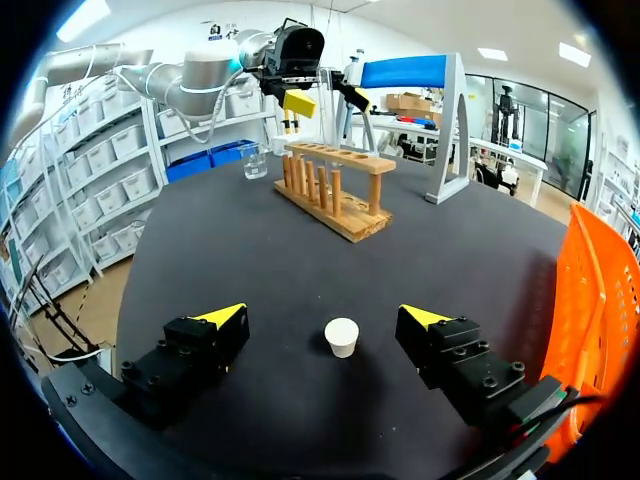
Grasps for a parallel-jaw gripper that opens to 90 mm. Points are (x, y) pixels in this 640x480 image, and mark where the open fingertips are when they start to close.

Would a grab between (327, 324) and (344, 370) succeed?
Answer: Yes

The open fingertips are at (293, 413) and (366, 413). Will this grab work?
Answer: No

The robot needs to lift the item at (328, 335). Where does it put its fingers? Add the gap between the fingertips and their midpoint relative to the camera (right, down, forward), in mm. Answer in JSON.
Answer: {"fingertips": [[311, 344], [373, 342]], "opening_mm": 43, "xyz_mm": [13, 77, 132]}

